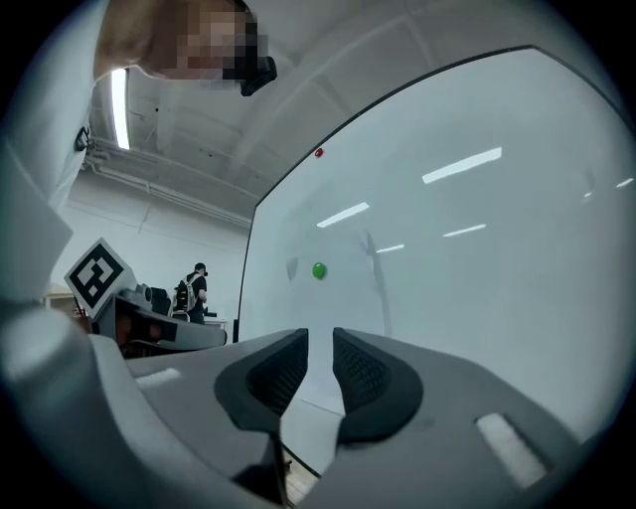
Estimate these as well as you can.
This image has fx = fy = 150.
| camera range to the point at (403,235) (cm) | 20 |
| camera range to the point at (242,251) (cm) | 308 |
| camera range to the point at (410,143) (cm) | 21 |
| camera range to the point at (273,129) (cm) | 199 |
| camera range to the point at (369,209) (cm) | 25 |
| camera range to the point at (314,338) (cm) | 26 |
